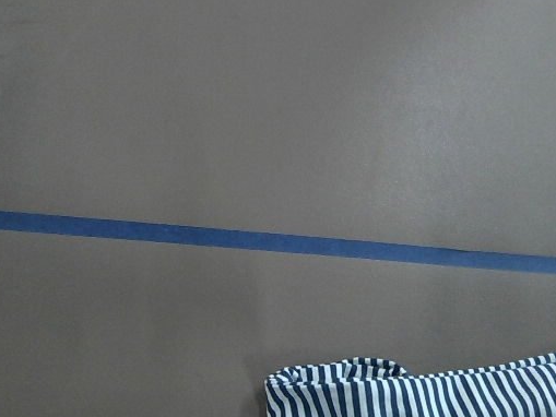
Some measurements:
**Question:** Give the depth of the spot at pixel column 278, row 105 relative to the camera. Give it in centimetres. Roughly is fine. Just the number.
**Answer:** 30

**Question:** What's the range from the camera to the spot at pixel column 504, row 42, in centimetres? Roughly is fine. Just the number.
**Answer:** 33

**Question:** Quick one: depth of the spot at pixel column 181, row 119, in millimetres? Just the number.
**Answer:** 293

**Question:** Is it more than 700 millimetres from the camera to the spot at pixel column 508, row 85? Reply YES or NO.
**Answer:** NO.

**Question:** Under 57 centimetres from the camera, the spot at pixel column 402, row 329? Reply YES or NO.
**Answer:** YES.

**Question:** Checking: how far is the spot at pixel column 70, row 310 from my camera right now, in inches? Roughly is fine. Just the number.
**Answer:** 10

